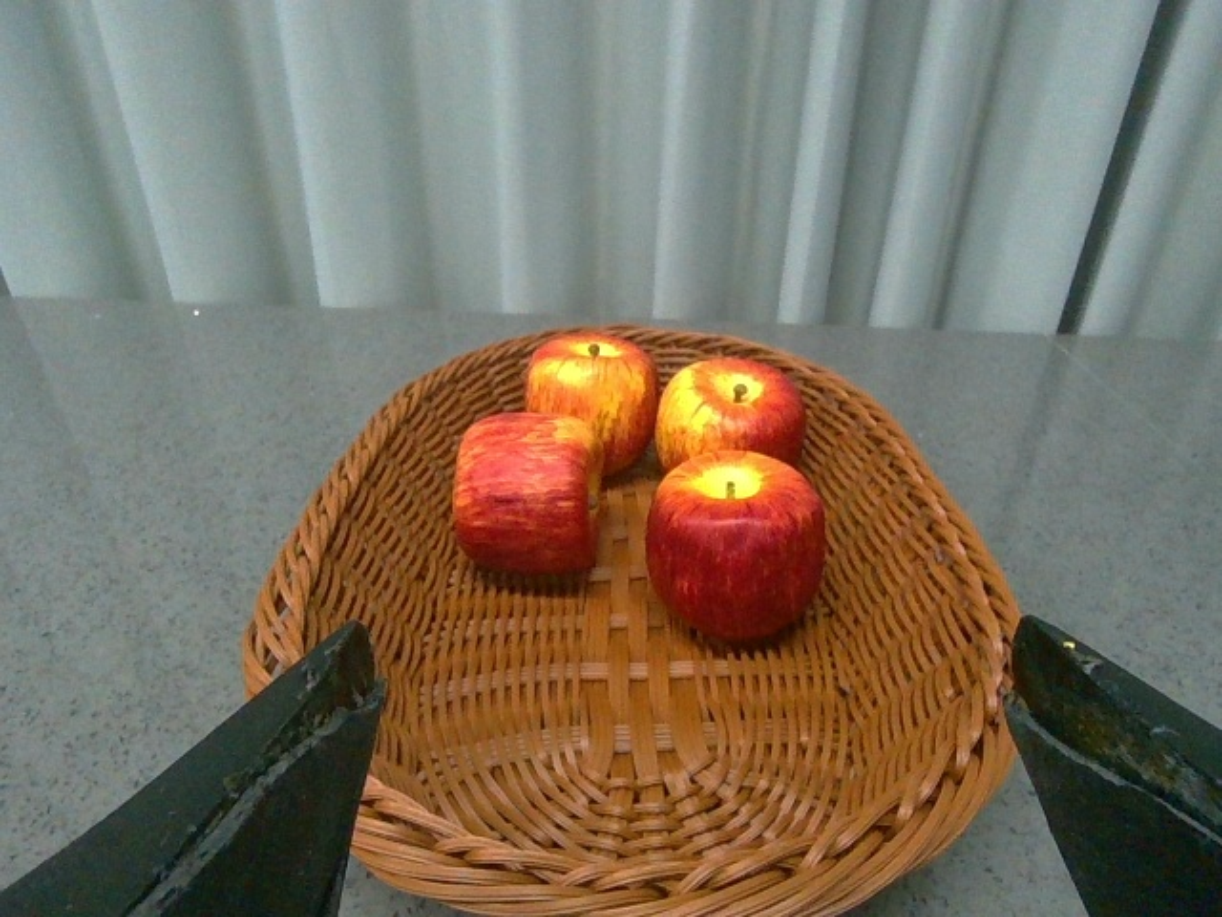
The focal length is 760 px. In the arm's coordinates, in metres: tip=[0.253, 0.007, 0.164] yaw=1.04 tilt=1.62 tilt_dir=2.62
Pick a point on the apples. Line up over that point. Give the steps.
Apples: at (736, 541)
Spot straight below the gripper: below the picture
Offset right in the picture ≈ 0.035 m
Offset up in the picture ≈ 0.139 m
Picture right, in the arm's axes = (cos(yaw), sin(yaw)) = (cos(1.04), sin(1.04)) = (0.506, 0.862)
Picture up, in the arm's axes = (-sin(yaw), cos(yaw)) = (-0.862, 0.506)
Move = offset right · picture right + offset up · picture up = 0.035 · (0.506, 0.862) + 0.139 · (-0.862, 0.506) = (-0.102, 0.101) m
Target = tip + move = (0.253, 0.007) + (-0.102, 0.101) = (0.151, 0.108) m
Distance to move = √((-0.102)² + 0.101²) = 0.144 m
Lined up before moving (within 0.02 m)? 0.144 ≥ 0.02, so no
